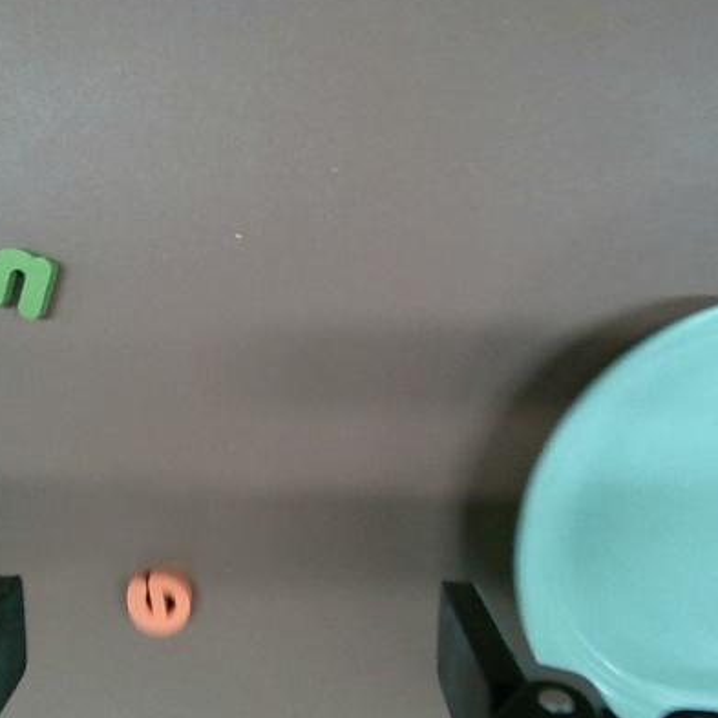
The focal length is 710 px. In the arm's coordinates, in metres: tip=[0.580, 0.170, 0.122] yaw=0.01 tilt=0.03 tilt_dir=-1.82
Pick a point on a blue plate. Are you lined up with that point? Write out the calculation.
Blue plate: pixel (691, 547)
Going straight down, the gripper lands at: (256, 446)
Offset right in the image ~ 0.178 m
Offset up in the image ~ -0.044 m
Image right, in the arm's axes = (cos(yaw), sin(yaw)) = (cos(0.01), sin(0.01)) = (1.000, 0.010)
Image up, in the arm's axes = (-sin(yaw), cos(yaw)) = (-0.010, 1.000)
Move = offset right * image right + offset up * image up = 0.178 * (1.000, 0.010) + (-0.044) * (-0.010, 1.000) = (0.178, -0.042) m
New position = tip + move = (0.580, 0.170) + (0.178, -0.042) = (0.758, 0.128) m
Length of the move = sqrt(0.178**2 + (-0.042)**2) = 0.183 m
Lined up (within 0.02 m)? 0.183 >= 0.02, so no
